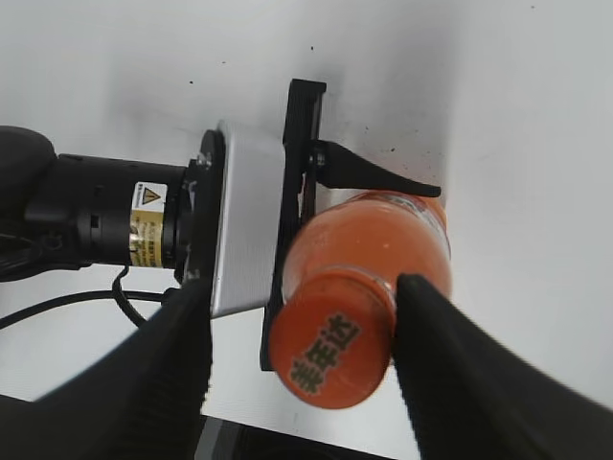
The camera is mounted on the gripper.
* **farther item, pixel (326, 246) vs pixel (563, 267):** pixel (563, 267)
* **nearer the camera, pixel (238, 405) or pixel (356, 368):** pixel (356, 368)
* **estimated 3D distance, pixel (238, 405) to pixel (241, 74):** 26.3 cm
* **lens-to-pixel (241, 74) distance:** 36.2 cm
